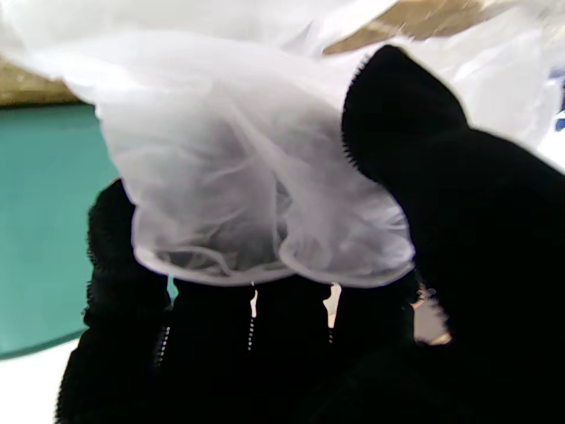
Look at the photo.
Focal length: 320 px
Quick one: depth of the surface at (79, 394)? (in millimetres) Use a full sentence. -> The surface at (79, 394) has a depth from the camera of 85 millimetres.
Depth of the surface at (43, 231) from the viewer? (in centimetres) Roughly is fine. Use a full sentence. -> The range from the camera to the surface at (43, 231) is 19 centimetres.
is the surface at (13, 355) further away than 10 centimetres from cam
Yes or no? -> yes
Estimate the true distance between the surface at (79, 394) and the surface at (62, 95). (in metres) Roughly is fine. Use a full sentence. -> Measured in 3D, the distance from the surface at (79, 394) to the surface at (62, 95) is 0.18 metres.
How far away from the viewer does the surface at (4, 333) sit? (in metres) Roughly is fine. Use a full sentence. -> Looking through the camera, the surface at (4, 333) is about 0.18 metres away.
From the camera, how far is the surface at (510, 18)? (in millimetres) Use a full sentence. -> The estimated depth of the surface at (510, 18) from the camera is 204 millimetres.
